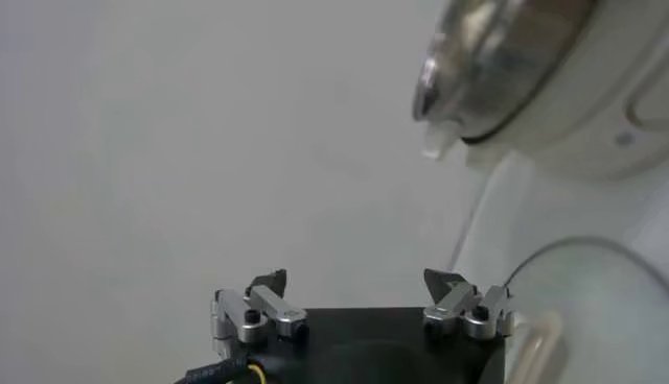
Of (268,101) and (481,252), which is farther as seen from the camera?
(268,101)

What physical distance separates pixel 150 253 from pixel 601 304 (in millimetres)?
735

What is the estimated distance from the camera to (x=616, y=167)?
1.105ft

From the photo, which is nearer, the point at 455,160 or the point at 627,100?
the point at 627,100

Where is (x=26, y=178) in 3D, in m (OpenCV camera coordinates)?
(-0.620, -0.032, 0.677)

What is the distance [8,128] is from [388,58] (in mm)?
752

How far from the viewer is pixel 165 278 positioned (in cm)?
69.8

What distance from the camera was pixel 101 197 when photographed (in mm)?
684

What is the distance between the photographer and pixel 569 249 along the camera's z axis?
0.395 m

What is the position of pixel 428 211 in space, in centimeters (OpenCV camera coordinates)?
(18.0, 3.2, 68.5)

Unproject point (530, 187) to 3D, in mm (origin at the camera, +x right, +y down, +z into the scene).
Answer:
(293, -12, 519)

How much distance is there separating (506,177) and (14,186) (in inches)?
37.16

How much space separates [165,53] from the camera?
65.8cm

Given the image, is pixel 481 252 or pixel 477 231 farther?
pixel 477 231

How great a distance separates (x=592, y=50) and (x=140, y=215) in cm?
74.6

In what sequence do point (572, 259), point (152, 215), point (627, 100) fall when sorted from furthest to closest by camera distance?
point (152, 215), point (572, 259), point (627, 100)

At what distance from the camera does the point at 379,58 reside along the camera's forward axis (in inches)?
26.05

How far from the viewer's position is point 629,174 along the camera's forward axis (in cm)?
35.0

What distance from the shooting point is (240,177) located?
26.81 inches

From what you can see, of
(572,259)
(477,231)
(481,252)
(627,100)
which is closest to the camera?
(627,100)

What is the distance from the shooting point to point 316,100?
0.668 meters

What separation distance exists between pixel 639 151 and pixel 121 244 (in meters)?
0.822

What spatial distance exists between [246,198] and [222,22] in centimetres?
34.2
